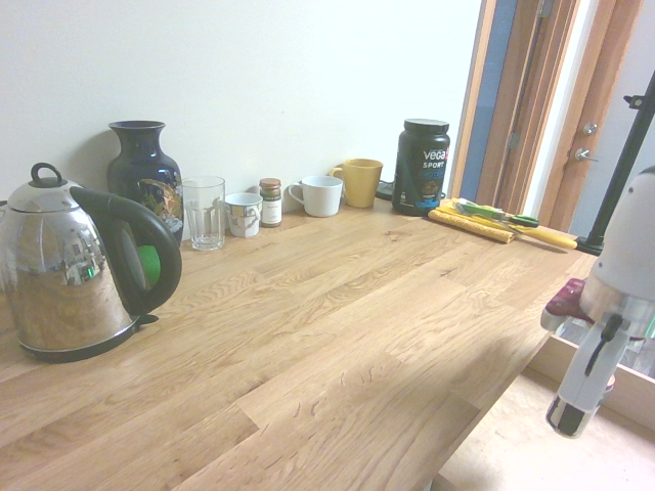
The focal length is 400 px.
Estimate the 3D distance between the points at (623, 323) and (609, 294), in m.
0.034
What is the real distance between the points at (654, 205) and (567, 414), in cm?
28.6
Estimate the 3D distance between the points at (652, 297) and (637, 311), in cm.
2.1
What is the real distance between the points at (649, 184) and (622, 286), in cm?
10.6
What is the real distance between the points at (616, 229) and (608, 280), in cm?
5.5
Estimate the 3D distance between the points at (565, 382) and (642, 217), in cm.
18.5
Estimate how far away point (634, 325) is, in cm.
41.6
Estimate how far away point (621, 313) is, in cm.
41.8
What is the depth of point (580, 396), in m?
0.417
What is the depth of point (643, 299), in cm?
40.5
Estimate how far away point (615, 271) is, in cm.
41.8
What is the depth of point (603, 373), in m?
0.400
